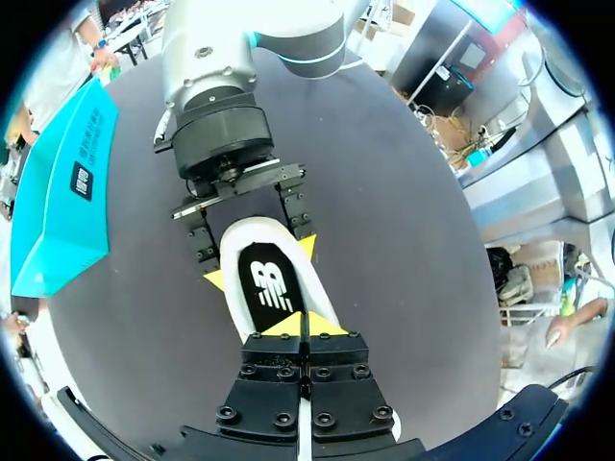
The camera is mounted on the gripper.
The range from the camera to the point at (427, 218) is 29.4 centimeters.
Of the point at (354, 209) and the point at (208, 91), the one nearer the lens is the point at (208, 91).
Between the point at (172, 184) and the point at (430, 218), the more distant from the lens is the point at (430, 218).
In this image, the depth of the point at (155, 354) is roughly 18.7 centimeters.
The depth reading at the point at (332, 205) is 27.2 centimeters.
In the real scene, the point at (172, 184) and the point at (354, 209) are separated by 26.6 centimeters, point to point.
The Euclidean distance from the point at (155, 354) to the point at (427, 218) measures 46.7 centimeters.
